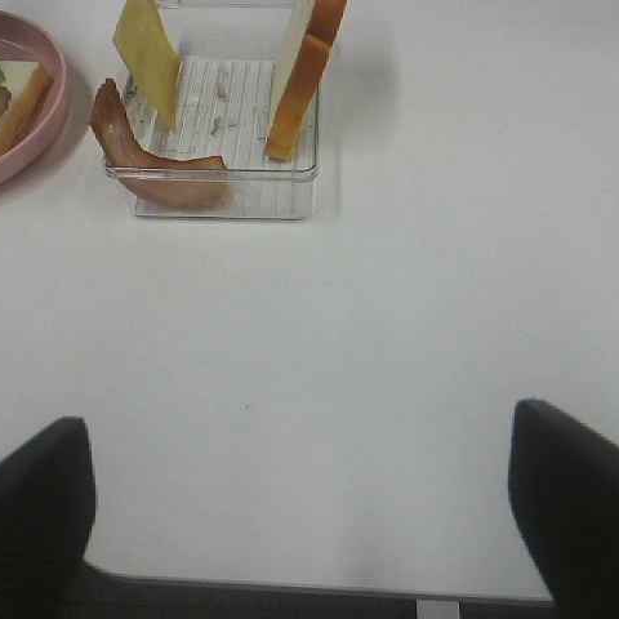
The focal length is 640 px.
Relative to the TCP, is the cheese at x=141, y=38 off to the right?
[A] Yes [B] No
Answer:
B
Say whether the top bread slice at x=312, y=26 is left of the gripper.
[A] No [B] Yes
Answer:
A
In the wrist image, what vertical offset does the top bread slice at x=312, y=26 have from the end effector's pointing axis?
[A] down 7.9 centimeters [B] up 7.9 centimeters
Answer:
B
